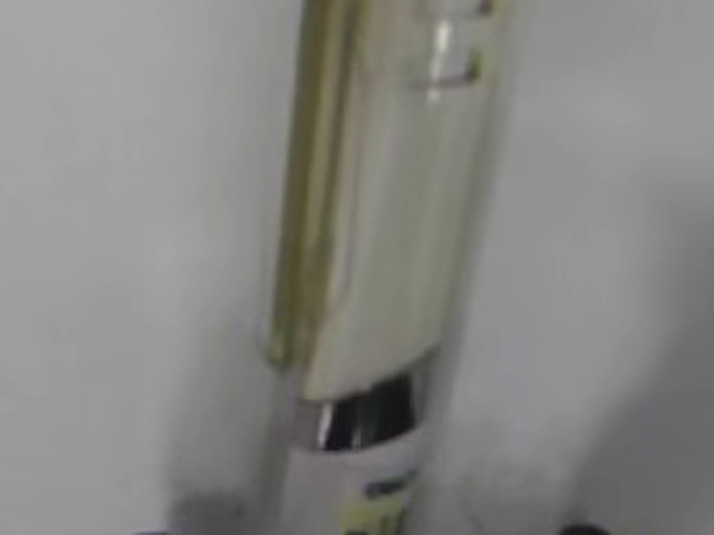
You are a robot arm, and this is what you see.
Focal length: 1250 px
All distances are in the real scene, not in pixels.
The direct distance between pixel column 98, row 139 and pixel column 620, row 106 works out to 44 mm.
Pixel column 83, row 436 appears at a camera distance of 119 mm.
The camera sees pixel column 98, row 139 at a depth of 108 mm.
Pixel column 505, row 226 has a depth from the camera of 108 mm.
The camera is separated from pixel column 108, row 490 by 121 mm.
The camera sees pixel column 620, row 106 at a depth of 103 mm.
